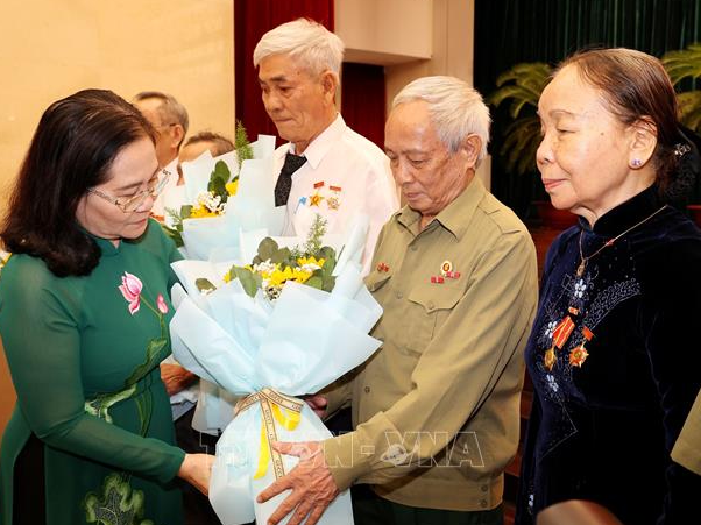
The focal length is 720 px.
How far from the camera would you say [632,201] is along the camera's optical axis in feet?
4.54

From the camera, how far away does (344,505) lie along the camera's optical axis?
1514 mm

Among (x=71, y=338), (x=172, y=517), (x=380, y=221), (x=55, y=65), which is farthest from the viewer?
(x=55, y=65)

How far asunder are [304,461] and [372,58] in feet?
25.5

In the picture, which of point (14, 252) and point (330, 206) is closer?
point (14, 252)

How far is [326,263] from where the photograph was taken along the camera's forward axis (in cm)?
151

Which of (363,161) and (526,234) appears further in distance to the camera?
(363,161)

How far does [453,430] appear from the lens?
1536mm

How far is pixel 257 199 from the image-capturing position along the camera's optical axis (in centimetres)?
186

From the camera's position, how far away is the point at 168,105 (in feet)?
11.9

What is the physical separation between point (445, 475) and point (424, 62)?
785 centimetres

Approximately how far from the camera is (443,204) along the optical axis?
1.79 meters

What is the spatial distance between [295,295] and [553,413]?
0.58 m

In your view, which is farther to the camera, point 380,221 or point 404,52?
point 404,52

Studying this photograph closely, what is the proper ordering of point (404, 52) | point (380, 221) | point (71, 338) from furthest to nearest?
1. point (404, 52)
2. point (380, 221)
3. point (71, 338)

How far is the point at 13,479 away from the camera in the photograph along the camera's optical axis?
1.63 m

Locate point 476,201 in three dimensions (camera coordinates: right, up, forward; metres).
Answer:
(0.31, 0.15, 1.75)

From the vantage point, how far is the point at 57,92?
4.97m

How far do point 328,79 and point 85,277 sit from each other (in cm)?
147

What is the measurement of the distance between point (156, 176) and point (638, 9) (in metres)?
7.18

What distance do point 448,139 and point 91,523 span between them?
1218 millimetres

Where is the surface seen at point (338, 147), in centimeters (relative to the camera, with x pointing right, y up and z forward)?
(-5, 44, 274)

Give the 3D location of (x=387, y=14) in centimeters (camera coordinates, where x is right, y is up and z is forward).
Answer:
(43, 289, 836)
